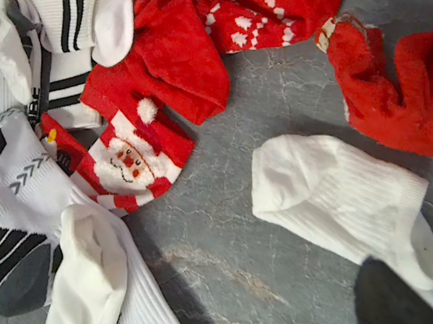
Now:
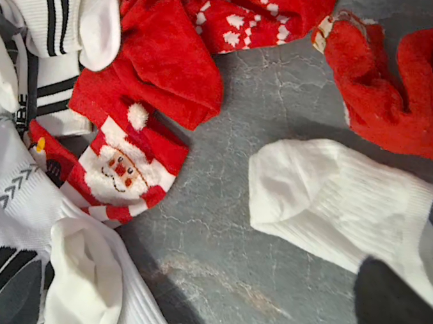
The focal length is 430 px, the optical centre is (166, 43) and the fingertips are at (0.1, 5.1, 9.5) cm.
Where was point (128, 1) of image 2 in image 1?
[142, 1]
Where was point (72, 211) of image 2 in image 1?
[81, 198]
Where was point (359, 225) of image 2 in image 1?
[355, 216]
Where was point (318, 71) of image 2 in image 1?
[320, 72]
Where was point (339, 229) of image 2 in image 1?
[336, 219]
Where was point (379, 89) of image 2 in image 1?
[377, 85]
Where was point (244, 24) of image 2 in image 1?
[251, 26]
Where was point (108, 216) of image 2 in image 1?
[115, 205]
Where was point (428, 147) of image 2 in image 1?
[422, 142]
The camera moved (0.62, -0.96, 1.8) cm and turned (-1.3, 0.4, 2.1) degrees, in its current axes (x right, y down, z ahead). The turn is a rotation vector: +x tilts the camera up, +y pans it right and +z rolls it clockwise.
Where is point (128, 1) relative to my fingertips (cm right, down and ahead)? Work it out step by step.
Same point in image 1: (142, 1)
Lens distortion: small
Corrected for the turn = (142, 1) rotated by (1.3, -0.4, -2.1) degrees = (137, -8)
Shift in x = 137 − 128 = 9 px, too small to triangulate
Depth ≈ 33.5 cm
Right of the camera ≈ -2.9 cm
Down from the camera ≈ -3.1 cm
Offset = (right, down, depth) − fingertips = (-2.9, -3.1, 33.5) − (0.1, 5.1, 9.5) = (-3.0, -8.2, 24.0) cm
Between the fingers? no
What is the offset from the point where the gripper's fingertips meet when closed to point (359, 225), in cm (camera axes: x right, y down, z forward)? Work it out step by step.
Same point in image 1: (355, 216)
Lens distortion: small
Corrected for the turn = (355, 216) rotated by (1.3, -0.4, -2.1) degrees = (356, 197)
Shift in y = 197 − 225 = -28 px
Pixels from centre = 197 − 43 = 154 px
Depth = (focal length × move down − pixels from centre × move ahead) ÷ shift = (430 × (-0.96) − 154 × 1.8) ÷ (-28) = (-412.8 − 277.2) ÷ (-28) = -690 ÷ (-28) = 24.6 cm
Right of the camera ≈ 11.1 cm
Down from the camera ≈ 9.7 cm
Offset = (right, down, depth) − fingertips = (11.1, 9.7, 24.6) − (0.1, 5.1, 9.5) = (11.0, 4.6, 15.1) cm
Between the fingers? no
